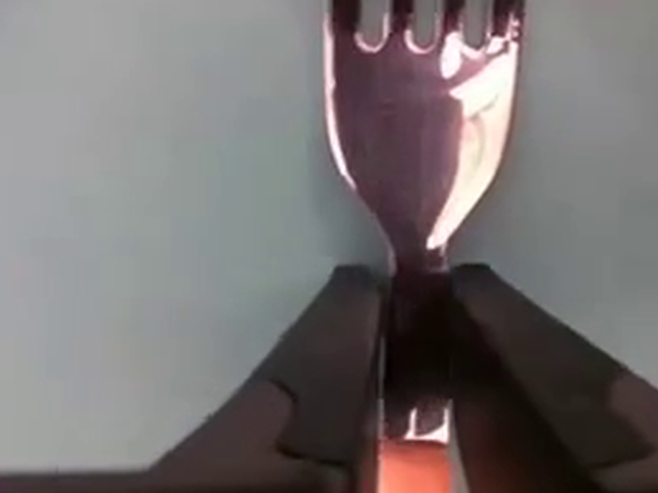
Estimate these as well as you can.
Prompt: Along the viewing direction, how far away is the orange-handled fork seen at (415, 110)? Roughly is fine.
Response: 10 centimeters

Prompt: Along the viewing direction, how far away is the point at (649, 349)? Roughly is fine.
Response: 11 centimeters

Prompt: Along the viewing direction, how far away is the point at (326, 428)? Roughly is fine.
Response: 7 centimeters

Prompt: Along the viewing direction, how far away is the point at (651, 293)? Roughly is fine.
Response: 11 centimeters

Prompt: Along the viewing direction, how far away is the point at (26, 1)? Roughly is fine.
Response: 9 centimeters

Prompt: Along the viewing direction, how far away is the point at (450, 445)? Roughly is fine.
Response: 11 centimeters

